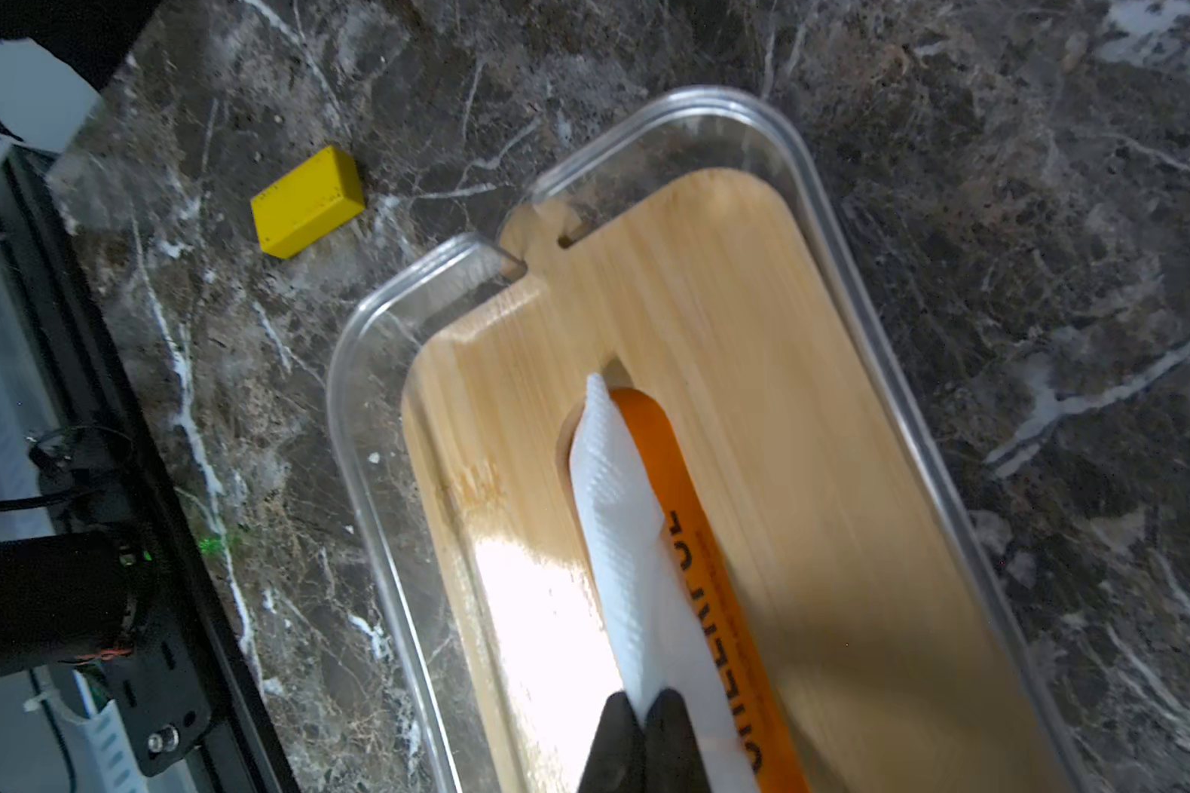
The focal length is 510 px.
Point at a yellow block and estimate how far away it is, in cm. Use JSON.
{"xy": [314, 197], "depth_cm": 25.2}
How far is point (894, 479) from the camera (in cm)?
9.9
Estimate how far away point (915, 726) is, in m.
0.096
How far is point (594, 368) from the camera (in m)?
0.120
